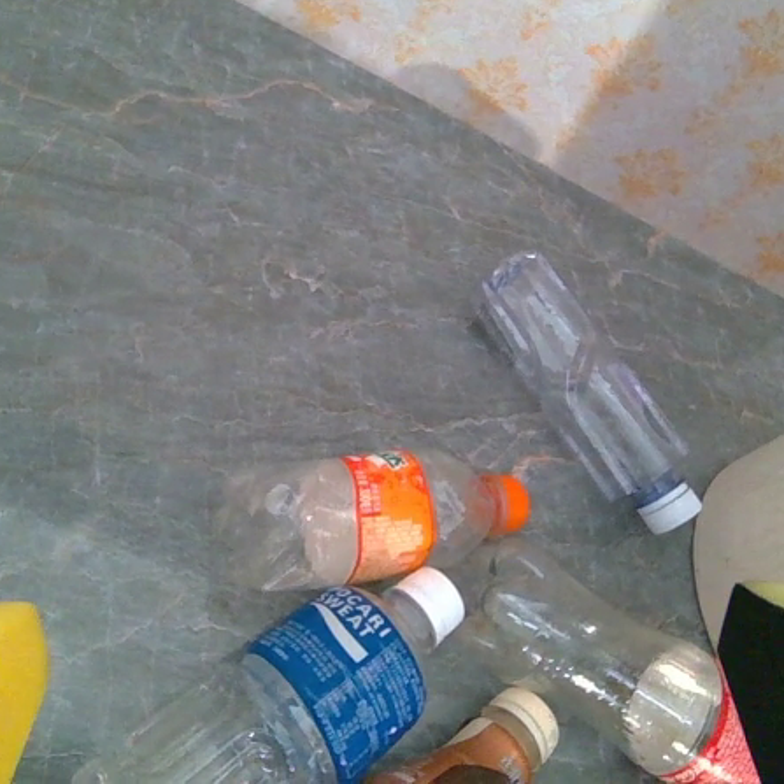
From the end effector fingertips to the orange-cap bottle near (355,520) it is 8 inches.
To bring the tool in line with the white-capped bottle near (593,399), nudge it right.
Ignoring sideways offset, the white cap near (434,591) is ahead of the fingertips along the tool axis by 6 inches.
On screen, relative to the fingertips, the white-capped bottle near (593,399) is higher.
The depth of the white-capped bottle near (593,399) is 16 inches.
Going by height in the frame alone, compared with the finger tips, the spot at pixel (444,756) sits lower.
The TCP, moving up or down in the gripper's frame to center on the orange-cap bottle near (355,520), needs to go 4 inches down.
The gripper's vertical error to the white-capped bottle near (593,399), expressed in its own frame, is 5 inches down.
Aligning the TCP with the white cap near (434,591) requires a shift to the right.
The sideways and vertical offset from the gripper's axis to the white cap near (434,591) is 1 inch right and 6 inches down.
